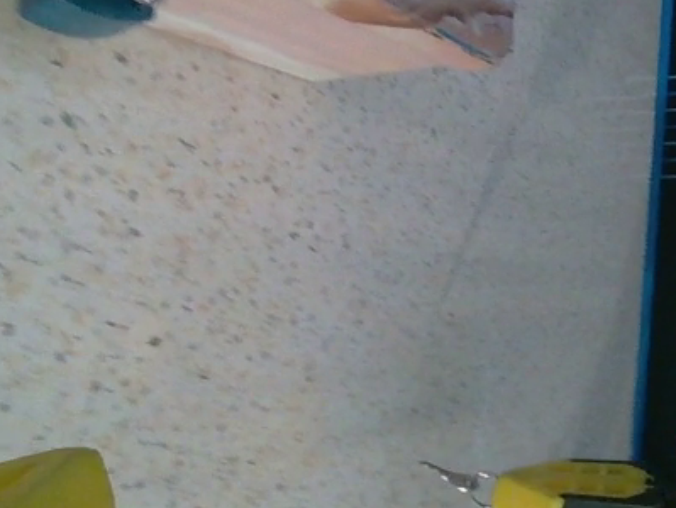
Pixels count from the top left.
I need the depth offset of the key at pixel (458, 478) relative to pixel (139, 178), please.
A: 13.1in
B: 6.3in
B
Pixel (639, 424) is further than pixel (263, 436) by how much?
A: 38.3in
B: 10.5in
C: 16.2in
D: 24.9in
C
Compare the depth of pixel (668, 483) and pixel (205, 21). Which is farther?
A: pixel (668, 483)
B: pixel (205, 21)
A
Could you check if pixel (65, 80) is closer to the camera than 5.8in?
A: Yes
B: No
B
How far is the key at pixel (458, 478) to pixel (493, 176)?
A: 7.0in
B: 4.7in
A
